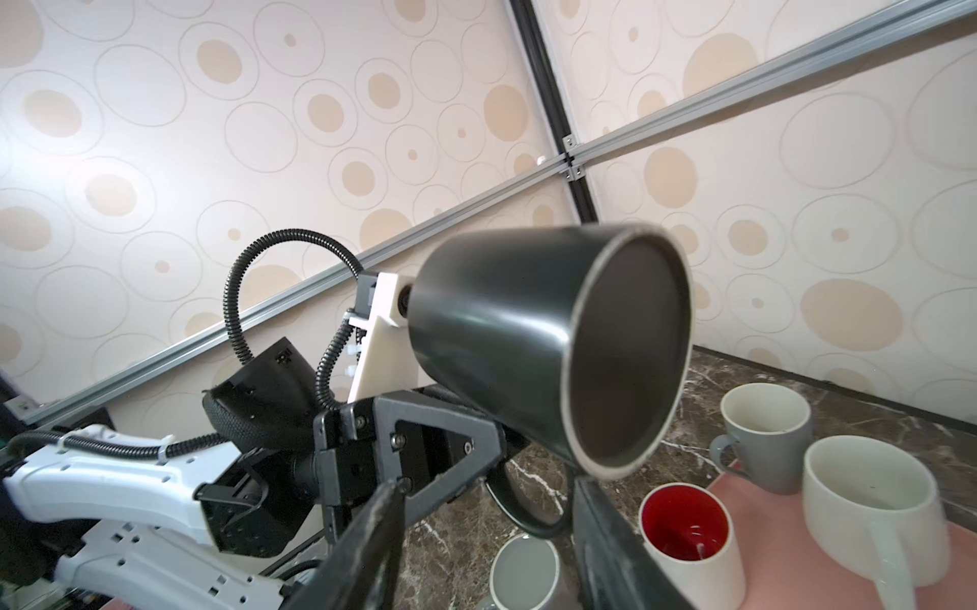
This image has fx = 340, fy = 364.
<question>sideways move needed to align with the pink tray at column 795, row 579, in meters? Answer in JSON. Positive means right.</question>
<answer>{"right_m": 0.305}</answer>
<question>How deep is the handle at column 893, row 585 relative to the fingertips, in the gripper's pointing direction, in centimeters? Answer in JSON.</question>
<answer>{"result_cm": 7.9}</answer>
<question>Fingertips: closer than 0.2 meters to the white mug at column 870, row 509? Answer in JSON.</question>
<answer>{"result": false}</answer>
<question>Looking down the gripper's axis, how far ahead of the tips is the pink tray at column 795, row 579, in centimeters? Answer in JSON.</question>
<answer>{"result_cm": 12.0}</answer>
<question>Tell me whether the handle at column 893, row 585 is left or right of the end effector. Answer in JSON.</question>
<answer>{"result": "right"}</answer>
